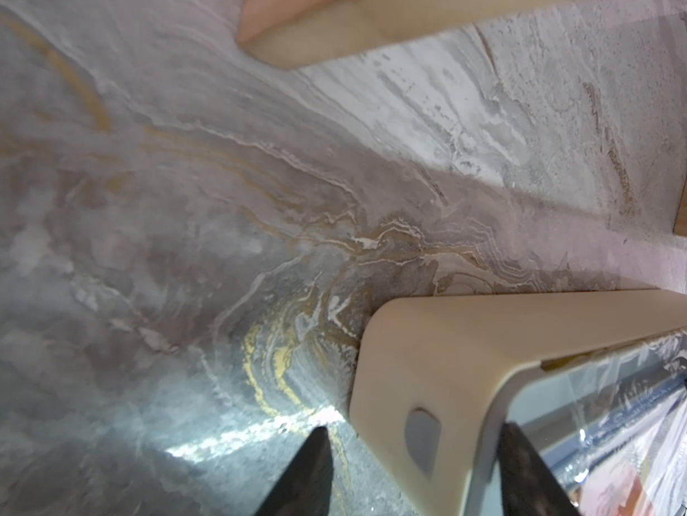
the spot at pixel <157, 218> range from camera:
10 cm
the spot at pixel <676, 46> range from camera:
22 cm
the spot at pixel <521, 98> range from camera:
15 cm
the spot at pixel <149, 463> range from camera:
12 cm
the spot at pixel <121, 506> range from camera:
11 cm
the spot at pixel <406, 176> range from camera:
13 cm
